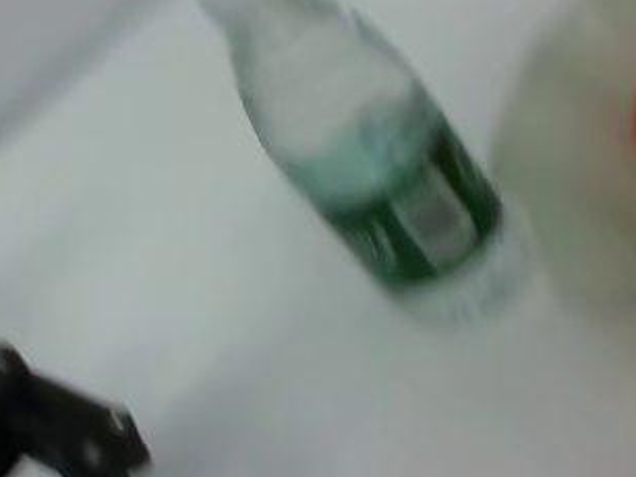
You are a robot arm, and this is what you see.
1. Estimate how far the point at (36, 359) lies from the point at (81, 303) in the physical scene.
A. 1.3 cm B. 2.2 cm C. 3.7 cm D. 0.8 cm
C
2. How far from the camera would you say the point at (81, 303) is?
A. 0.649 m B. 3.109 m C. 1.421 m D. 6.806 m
A
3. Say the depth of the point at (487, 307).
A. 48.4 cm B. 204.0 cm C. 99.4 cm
A
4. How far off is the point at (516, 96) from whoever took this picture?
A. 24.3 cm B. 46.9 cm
B
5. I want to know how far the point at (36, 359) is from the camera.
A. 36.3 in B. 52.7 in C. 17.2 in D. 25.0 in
D
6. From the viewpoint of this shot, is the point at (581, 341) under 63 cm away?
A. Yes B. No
A
